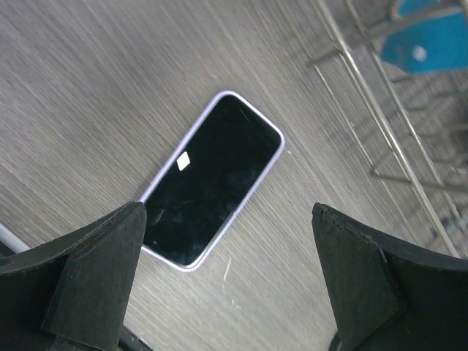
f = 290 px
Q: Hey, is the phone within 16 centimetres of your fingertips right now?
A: yes
